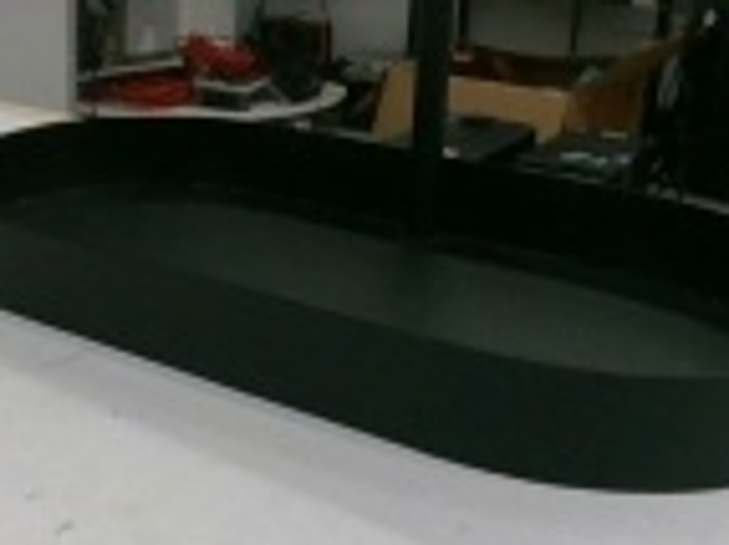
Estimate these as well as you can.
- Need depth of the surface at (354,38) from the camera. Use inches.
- 142.9 inches.
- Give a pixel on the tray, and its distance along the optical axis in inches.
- (415,297), 14.6 inches
